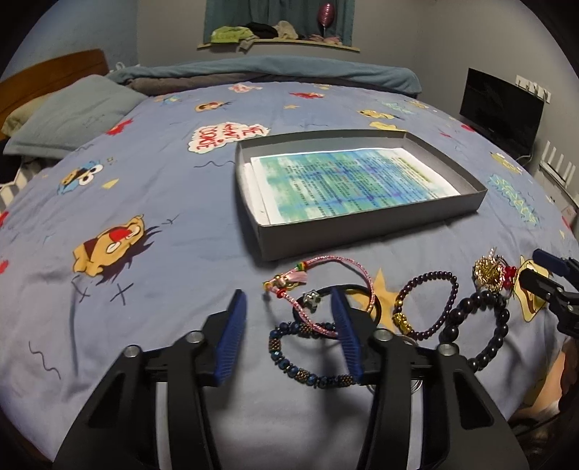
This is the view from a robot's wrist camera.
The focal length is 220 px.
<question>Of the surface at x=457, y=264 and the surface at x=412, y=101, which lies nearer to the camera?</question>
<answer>The surface at x=457, y=264</answer>
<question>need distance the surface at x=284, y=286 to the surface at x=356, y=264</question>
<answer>0.059 m</answer>
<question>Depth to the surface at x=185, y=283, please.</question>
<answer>0.150 m</answer>
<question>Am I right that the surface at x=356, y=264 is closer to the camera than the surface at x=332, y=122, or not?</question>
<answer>Yes</answer>
